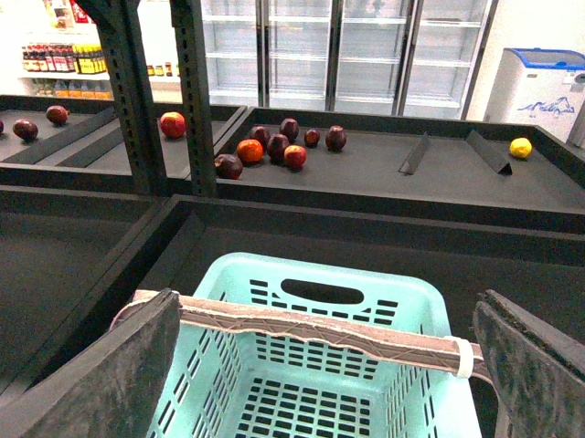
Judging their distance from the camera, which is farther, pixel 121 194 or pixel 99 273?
pixel 121 194

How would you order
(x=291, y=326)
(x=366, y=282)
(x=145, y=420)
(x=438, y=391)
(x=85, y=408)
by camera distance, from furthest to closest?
(x=366, y=282), (x=438, y=391), (x=291, y=326), (x=145, y=420), (x=85, y=408)

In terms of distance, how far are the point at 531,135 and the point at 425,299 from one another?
4.441ft

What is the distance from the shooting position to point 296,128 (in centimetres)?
139.3

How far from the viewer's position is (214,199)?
0.86 meters

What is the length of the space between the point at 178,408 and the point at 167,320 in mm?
317

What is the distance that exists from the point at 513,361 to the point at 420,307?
0.37 metres

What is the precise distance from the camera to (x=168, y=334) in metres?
0.09

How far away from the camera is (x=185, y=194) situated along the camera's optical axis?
0.95 m

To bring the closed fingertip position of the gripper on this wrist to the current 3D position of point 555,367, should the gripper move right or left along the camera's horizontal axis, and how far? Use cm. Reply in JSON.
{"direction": "right", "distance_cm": 4.4}

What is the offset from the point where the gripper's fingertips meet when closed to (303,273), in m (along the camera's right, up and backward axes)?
(0.004, -0.041, -0.354)

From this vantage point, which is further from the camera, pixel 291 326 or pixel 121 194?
pixel 121 194

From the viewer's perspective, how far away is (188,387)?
37.7 cm

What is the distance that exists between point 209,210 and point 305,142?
0.65 m

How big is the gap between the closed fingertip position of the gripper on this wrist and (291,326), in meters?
0.14

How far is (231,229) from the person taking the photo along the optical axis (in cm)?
86.6

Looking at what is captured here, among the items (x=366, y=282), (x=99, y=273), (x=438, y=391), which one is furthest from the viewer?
(x=99, y=273)

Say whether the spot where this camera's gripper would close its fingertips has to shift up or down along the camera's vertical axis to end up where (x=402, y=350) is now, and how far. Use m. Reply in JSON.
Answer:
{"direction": "down", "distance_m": 0.056}

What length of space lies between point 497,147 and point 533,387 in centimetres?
156.2

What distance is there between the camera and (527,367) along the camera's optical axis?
80 mm

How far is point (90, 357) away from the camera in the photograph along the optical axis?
0.232 ft

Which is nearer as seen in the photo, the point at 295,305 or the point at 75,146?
the point at 295,305

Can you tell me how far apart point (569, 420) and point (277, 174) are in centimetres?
111.0

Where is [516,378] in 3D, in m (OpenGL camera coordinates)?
(0.052, -0.036, -0.083)

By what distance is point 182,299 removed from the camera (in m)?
0.25

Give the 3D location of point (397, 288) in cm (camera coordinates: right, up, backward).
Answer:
(12.5, -7.9, -43.5)

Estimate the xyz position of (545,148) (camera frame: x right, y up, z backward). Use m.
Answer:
(0.940, 0.278, -1.343)
